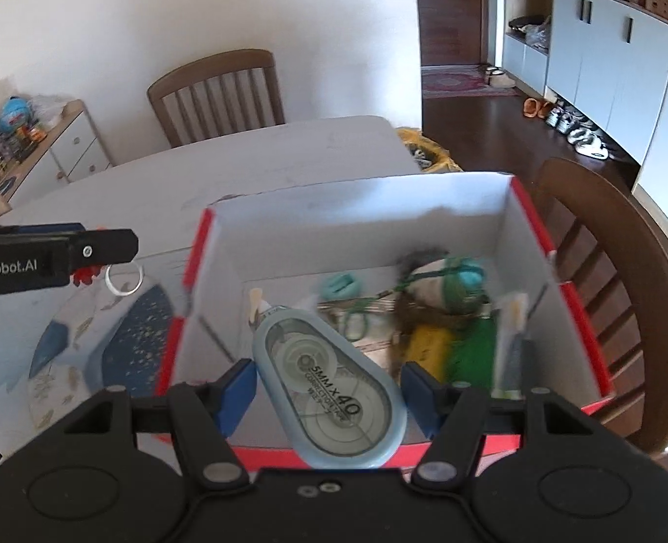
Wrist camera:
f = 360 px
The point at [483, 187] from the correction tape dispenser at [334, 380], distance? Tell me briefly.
That's roughly 248 mm.

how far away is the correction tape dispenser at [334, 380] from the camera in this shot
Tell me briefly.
It's about 129 mm away.

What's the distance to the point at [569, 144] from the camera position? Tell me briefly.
About 1811 mm from the camera.

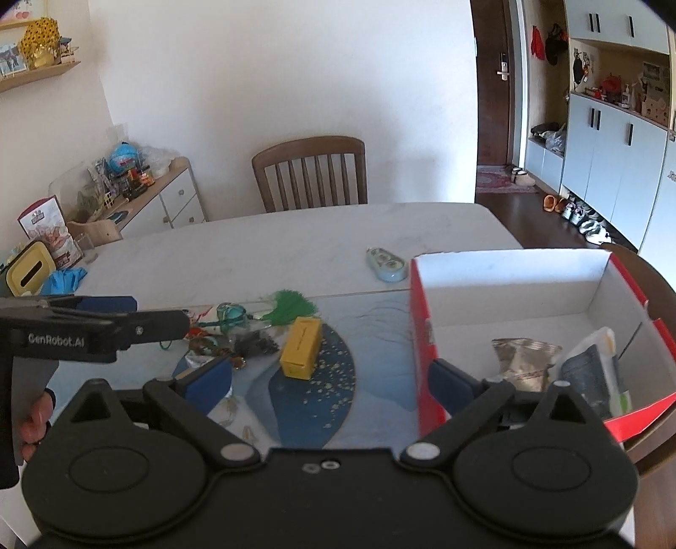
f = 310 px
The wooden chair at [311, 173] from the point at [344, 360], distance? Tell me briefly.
That's roughly 1054 mm.

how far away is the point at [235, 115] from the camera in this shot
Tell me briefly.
It's about 1132 mm away.

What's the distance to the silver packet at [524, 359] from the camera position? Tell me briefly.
About 275 mm from the camera.

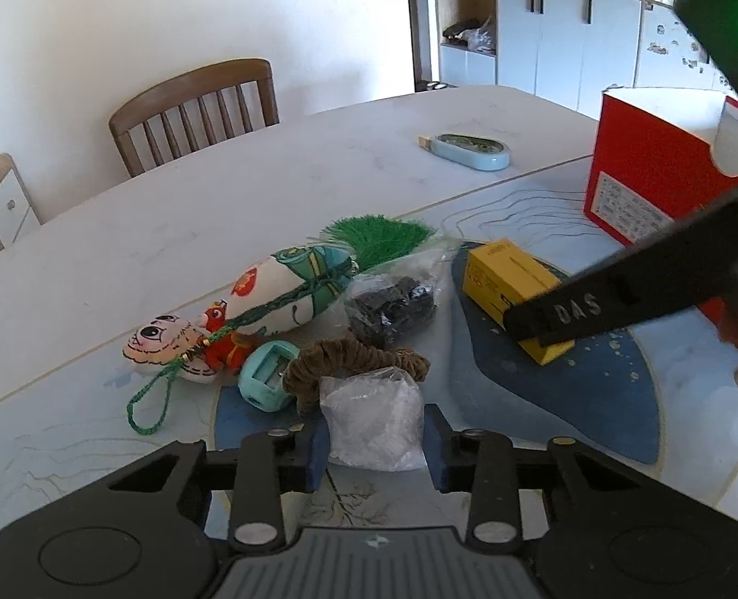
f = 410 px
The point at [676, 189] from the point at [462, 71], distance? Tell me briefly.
That's roughly 2911 mm.

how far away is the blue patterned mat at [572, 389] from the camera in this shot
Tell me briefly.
It's about 194 mm away.

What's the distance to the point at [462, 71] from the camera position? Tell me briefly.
About 2596 mm from the camera.

